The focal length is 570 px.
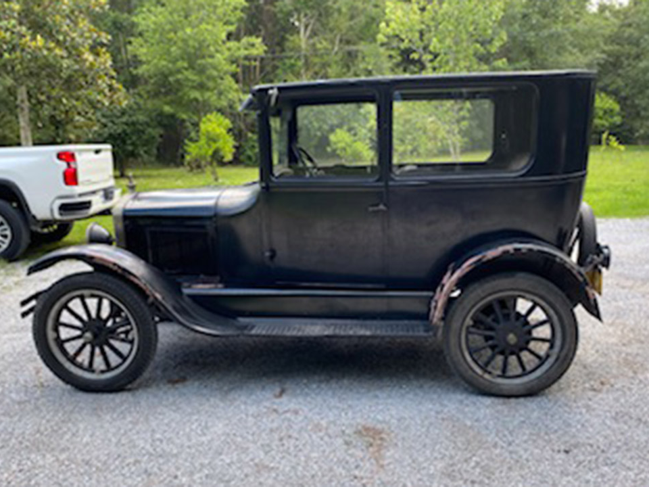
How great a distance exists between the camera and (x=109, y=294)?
363cm

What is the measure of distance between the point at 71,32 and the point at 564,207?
37.4 ft

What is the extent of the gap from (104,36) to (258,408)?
1149 cm

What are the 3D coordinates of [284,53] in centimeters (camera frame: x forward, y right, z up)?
(3360, -237, 1118)

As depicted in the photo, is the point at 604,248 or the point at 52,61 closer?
the point at 604,248

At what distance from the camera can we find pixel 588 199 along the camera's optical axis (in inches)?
458

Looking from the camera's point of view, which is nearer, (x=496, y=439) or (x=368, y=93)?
(x=496, y=439)

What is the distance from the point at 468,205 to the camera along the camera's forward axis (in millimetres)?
3614

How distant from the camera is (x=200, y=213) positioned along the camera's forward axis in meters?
3.96

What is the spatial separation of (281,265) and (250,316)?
0.41 metres

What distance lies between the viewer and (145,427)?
3270mm

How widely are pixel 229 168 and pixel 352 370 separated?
22342 millimetres

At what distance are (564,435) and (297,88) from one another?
8.43ft

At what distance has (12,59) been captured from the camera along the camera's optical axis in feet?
36.0

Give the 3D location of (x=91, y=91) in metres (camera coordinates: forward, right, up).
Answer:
(12.51, -5.11, 3.33)

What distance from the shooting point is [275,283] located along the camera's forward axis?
3927 mm

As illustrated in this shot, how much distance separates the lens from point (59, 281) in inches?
148

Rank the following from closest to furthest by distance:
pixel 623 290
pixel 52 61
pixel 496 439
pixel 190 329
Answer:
pixel 496 439
pixel 190 329
pixel 623 290
pixel 52 61

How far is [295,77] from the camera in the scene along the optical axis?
3105 centimetres

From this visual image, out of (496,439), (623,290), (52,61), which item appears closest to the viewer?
(496,439)

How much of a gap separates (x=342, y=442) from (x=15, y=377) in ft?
8.11

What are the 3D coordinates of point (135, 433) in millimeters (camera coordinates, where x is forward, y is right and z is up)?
(3215, -1065, -1069)

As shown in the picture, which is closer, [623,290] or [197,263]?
[197,263]
